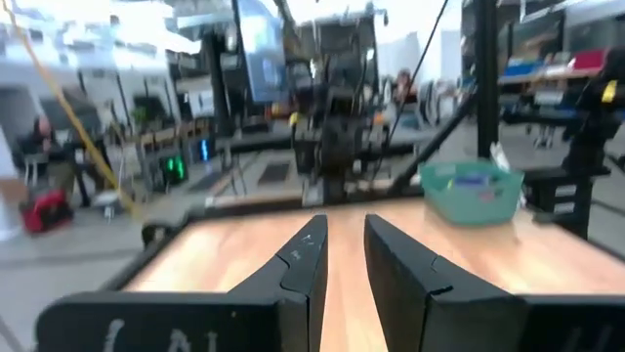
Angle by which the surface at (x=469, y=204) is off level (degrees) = 87
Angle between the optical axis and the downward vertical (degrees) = 74
